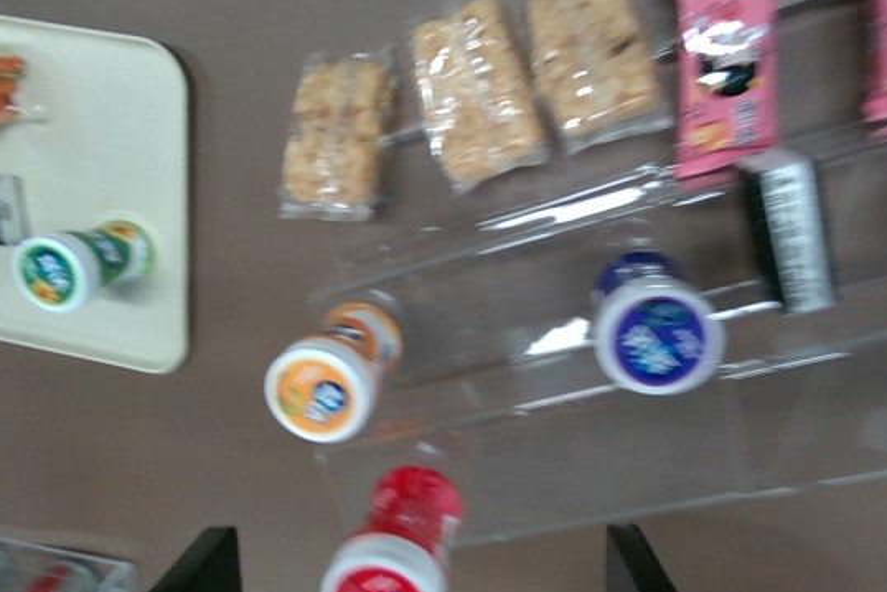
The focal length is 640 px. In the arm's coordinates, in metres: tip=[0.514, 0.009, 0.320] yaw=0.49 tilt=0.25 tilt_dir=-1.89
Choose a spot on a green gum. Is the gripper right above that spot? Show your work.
Green gum: at (76, 267)
Where the gripper would land: (539, 254)
Gap right in the image: about -0.312 m
Gap up in the image: about 0.004 m
Image right, in the arm's axes = (cos(yaw), sin(yaw)) = (cos(0.49), sin(0.49)) = (0.882, 0.471)
Image up, in the arm's axes = (-sin(yaw), cos(yaw)) = (-0.471, 0.882)
Move = gap right * image right + gap up * image up = -0.312 * (0.882, 0.471) + 0.004 * (-0.471, 0.882) = (-0.277, -0.143) m
Target = tip + move = (0.514, 0.009) + (-0.277, -0.143) = (0.237, -0.134) m
Length of the move = sqrt((-0.277)^2 + (-0.143)^2) = 0.312 m
Lined up (within 0.02 m)? 0.312 >= 0.02, so no
